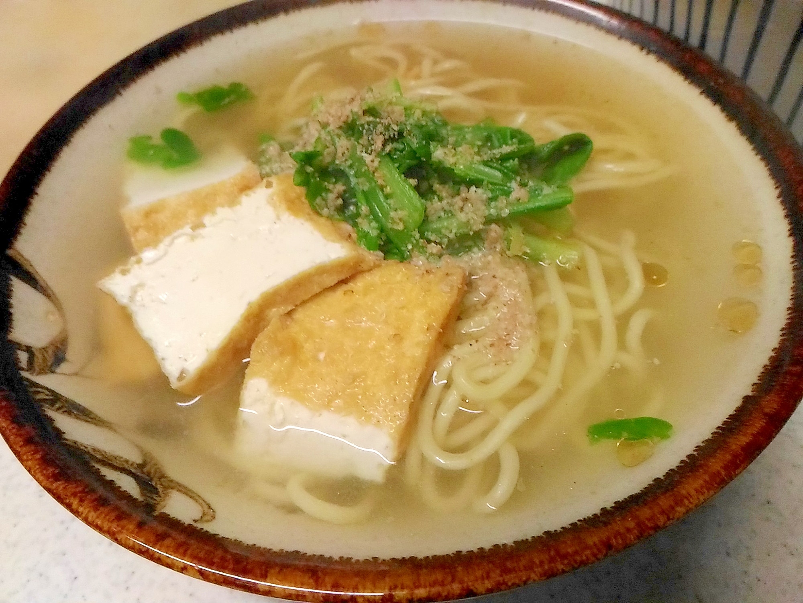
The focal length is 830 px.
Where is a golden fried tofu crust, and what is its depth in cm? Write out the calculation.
Location: (363, 343)
Edge pixels: (245, 378), (464, 288)
Size in pixels = √((464 − 245)² + (378 − 288)²) = 237 px
Real size ≈ 4.9 cm
Depth = focal length × real size / size in pixels = 830 × 4.9 / 237 = 17.2 cm
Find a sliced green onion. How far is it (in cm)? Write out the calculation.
Location: (217, 96)
Edge pixels: (178, 101), (253, 92)
Size in pixels = √((253 − 178)² + (101 − 92)²) = 76 px
Real size ≈ 2.1 cm
Depth = focal length × real size / size in pixels = 830 × 2.1 / 76 = 22.9 cm
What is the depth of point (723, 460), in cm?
14.1
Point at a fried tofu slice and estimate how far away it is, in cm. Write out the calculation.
Location: (231, 281)
Edge pixels: (142, 334), (330, 221)
Size in pixels = √((330 − 142)² + (334 − 221)²) = 219 px
Real size ≈ 4.7 cm
Depth = focal length × real size / size in pixels = 830 × 4.7 / 219 = 17.8 cm
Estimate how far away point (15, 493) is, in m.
0.177
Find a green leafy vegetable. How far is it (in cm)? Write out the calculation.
Location: (433, 177)
Edge pixels: (264, 148), (570, 199)
Size in pixels = √((570 − 264)² + (199 − 148)²) = 310 px
Real size ≈ 7.3 cm
Depth = focal length × real size / size in pixels = 830 × 7.3 / 310 = 19.5 cm
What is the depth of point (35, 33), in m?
0.292
